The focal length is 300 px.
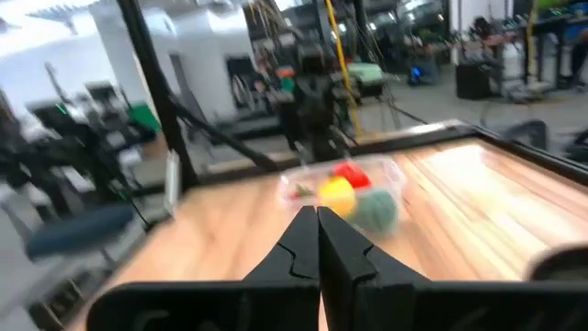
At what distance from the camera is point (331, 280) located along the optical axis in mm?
85

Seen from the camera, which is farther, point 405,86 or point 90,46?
point 405,86

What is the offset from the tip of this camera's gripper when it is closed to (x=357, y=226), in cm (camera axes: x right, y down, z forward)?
(7.8, 6.0, 29.2)

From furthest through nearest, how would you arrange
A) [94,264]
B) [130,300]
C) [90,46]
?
1. [90,46]
2. [94,264]
3. [130,300]

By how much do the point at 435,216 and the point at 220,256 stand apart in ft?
1.08

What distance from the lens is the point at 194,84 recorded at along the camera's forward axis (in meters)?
5.12

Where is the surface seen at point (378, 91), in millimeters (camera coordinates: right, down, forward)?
(309, -274, 1060)

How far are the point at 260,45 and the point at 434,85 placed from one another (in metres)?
3.23

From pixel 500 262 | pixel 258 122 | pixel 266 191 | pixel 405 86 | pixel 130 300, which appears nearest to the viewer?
pixel 130 300

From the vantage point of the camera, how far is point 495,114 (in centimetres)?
368.4

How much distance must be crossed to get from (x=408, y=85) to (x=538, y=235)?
5.85 meters

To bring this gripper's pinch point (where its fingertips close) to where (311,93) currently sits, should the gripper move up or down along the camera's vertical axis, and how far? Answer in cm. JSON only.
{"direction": "up", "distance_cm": 15.1}

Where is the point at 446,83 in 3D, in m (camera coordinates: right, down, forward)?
(2.768, -1.530, 5.322)

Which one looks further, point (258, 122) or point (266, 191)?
point (258, 122)

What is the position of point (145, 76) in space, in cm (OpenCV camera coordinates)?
(-34.0, -21.1, 68.4)

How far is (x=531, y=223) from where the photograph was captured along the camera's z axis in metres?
0.38

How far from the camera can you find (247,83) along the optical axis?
508.4cm

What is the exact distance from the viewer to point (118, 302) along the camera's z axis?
35mm

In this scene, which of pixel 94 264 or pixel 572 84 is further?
pixel 572 84

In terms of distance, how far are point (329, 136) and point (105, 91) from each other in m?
5.19

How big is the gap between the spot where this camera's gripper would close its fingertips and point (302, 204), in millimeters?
275

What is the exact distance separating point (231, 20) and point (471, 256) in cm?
524.2

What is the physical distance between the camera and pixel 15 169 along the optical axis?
622 mm

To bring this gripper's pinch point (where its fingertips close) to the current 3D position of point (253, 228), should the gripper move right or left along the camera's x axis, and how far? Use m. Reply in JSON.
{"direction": "left", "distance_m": 0.080}

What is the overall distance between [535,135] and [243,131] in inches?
34.40

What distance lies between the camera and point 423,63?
211.49 inches

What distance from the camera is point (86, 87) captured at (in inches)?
182.84
